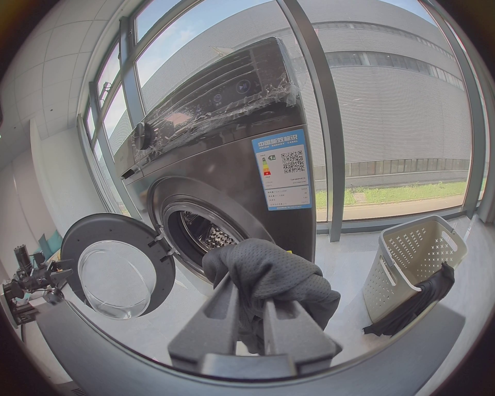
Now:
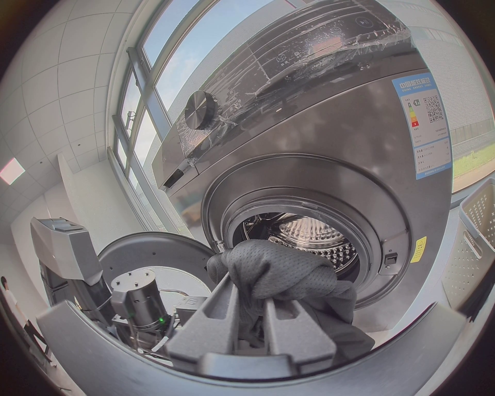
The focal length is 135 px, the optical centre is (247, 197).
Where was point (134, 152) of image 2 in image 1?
[103, 124]
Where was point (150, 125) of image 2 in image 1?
[122, 101]
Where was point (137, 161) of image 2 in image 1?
[104, 133]
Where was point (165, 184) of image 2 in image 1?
[123, 176]
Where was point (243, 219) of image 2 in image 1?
[172, 211]
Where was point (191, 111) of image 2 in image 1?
[139, 133]
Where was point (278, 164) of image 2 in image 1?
[189, 182]
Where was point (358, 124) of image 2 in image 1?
[232, 169]
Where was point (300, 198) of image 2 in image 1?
[204, 206]
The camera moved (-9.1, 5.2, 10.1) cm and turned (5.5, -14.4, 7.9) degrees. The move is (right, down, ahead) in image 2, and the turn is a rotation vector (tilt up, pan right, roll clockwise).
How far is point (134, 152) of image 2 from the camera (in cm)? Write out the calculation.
Same point in image 1: (103, 124)
Lens distortion: too large to triangulate
Depth ~ 199.2 cm
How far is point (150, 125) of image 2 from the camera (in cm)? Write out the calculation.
Same point in image 1: (122, 101)
Lens distortion: too large to triangulate
Depth ~ 138.1 cm
